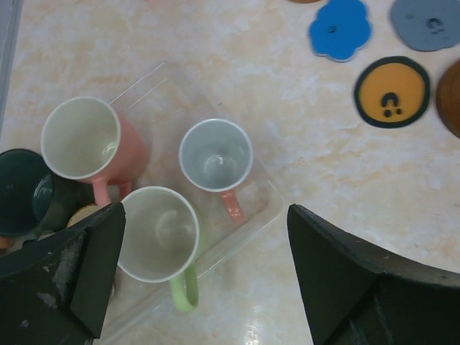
Pretend the robot grabs the cups and brings it to the blue scalloped coaster located at [339, 27]. Does the gripper carry it left or right in the frame? Answer in JSON. -> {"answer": "right"}
To bring the blue scalloped coaster located at [339, 27] over to the cups, does the robot need to move it down or up in the image? Answer in JSON. -> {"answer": "down"}
Looking at this image, if the gripper moves 0.3 metres forward, will the fingertips travel beyond the cups? Answer in JSON. -> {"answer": true}
gripper goes 0.6 metres forward, fingertips past the blue scalloped coaster located at [339, 27]? Answer in JSON. -> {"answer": true}
